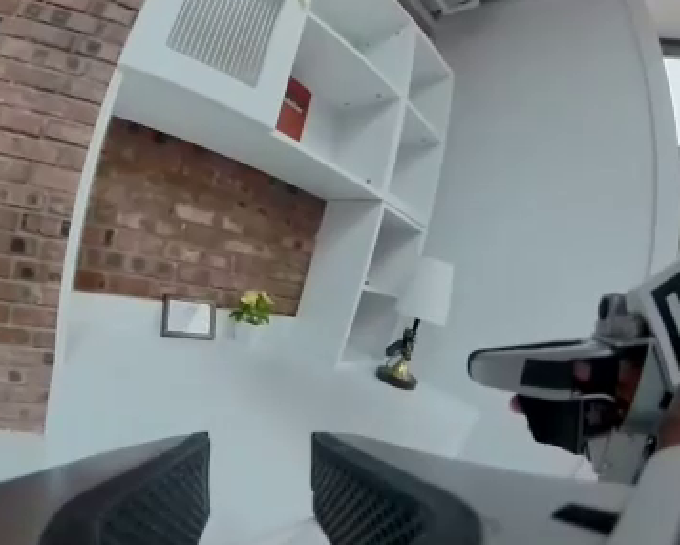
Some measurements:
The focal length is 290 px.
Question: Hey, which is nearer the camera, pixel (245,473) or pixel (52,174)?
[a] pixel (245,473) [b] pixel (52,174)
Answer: [a] pixel (245,473)

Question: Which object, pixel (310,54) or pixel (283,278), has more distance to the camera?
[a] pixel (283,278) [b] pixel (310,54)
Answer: [a] pixel (283,278)

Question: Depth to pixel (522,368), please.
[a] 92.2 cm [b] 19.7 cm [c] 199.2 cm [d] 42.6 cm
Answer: [b] 19.7 cm

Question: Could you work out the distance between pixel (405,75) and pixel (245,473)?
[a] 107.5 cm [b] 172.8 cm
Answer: [a] 107.5 cm

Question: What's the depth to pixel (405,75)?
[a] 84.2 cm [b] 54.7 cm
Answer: [a] 84.2 cm

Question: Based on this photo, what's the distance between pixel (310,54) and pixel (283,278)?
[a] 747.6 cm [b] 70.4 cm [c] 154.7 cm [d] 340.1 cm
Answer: [b] 70.4 cm

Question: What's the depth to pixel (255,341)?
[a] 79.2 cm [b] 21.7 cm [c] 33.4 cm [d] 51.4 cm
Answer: [a] 79.2 cm

